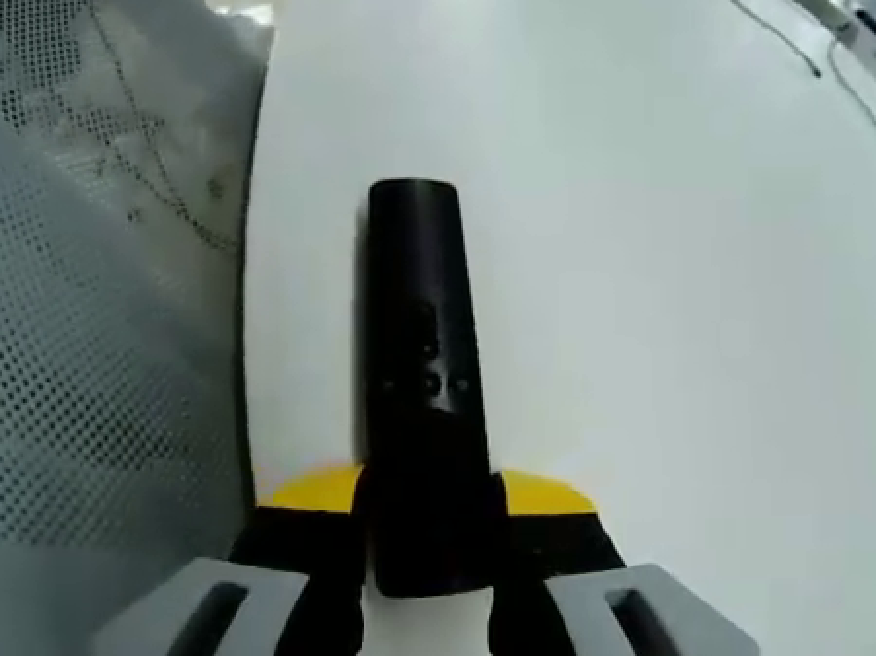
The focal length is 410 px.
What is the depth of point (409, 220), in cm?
13.9
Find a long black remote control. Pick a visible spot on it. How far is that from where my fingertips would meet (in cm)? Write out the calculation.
Where the fingertips would meet: at (459, 439), depth ≈ 12.8 cm
Long black remote control: at (431, 491), depth ≈ 10.4 cm
Forward = object depth − fingertip depth = 10.4 − 12.8 = -2.4 cm
Right of the fingertips ≈ -1.0 cm
Down from the fingertips ≈ 0.6 cm
Straight-line distance = √(forward² + right² + down²) = √((-2.4)² + (-1.0)² + 0.6²) = 2.7 cm
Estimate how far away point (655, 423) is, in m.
0.131
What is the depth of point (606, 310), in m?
0.154
